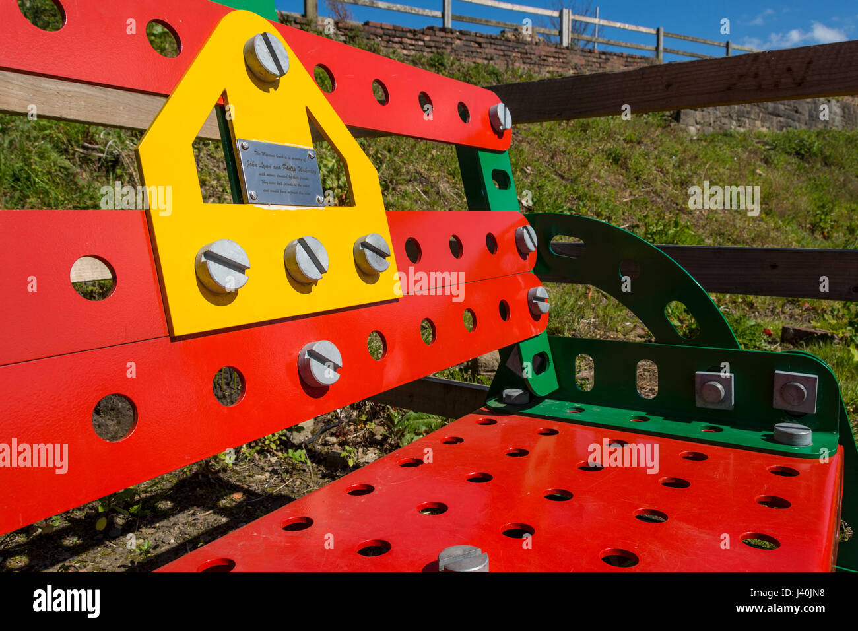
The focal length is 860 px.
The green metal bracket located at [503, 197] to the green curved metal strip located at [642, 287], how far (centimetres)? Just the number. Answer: 21.4
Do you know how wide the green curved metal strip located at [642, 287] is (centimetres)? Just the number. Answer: 8.2
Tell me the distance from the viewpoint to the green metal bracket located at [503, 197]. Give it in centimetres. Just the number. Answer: 108.3
